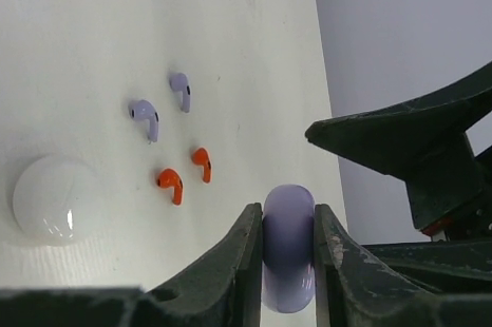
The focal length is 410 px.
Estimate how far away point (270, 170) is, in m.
0.501
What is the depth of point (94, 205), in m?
0.230
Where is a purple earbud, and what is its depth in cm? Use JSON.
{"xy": [142, 110], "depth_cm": 29.2}
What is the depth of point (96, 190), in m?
0.234
